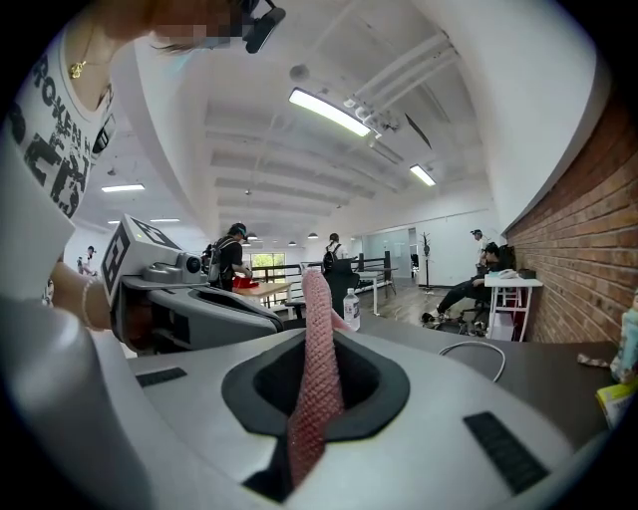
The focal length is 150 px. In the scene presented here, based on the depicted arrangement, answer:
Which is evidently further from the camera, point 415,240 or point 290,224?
point 290,224

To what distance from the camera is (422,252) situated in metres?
4.604

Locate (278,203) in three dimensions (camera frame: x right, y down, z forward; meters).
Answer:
(-1.630, -1.893, 5.489)

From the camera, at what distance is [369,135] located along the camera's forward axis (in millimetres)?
2063

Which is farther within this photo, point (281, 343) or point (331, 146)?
point (331, 146)

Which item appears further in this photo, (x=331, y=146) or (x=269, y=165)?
(x=269, y=165)

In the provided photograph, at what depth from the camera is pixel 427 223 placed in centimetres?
439.1

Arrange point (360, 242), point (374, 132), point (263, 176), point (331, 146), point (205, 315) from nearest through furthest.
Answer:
point (205, 315)
point (374, 132)
point (331, 146)
point (263, 176)
point (360, 242)

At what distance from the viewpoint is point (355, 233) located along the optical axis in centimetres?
603.0

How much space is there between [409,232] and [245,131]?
5675 mm

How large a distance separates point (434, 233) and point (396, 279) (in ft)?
7.233

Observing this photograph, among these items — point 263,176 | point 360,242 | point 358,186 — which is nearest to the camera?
point 263,176

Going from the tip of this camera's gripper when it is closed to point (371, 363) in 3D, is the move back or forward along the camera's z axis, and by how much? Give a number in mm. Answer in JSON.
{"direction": "back", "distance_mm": 50}

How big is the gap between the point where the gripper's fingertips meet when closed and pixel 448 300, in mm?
3067

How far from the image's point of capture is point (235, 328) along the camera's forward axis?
7.7 cm

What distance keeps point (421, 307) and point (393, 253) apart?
2904mm

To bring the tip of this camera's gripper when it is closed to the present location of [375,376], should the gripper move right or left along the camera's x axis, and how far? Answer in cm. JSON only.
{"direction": "right", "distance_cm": 3.0}

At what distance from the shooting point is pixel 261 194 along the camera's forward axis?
474.1cm

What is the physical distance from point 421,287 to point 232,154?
6.844m

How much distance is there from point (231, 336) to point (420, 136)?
3.030m

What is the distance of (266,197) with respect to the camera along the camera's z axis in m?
4.977

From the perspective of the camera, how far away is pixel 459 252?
3567 mm

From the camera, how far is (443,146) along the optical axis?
223.9 cm

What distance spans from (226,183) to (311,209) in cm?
331.9

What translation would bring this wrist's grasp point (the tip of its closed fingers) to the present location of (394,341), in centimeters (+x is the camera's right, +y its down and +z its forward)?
(30.5, 30.7, 41.9)

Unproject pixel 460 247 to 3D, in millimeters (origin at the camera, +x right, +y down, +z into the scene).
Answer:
(4147, -161, 3537)

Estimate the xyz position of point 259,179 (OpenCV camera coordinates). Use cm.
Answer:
(-183.6, -219.2, 404.9)
